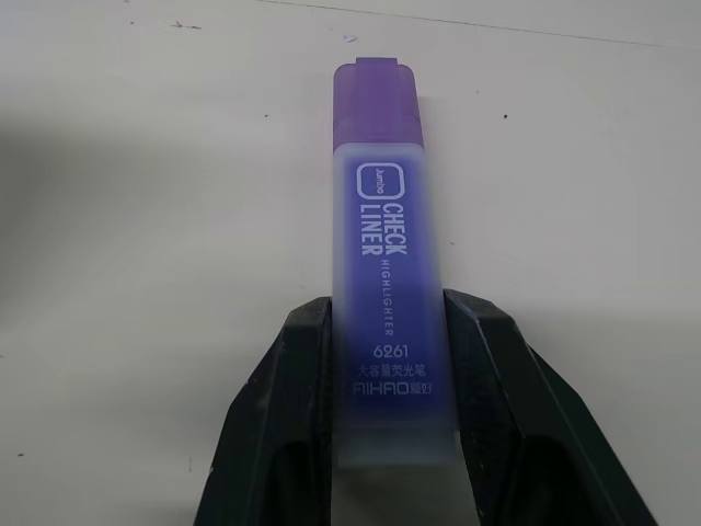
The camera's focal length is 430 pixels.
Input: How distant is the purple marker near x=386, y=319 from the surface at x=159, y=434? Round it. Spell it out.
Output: Six centimetres.
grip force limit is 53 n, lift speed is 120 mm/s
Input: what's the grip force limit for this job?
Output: 53 n
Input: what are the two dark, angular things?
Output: they're the jaws of the gripper.
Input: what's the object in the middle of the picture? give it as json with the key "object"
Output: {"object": "highlighter"}
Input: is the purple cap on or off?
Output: the cap is on.
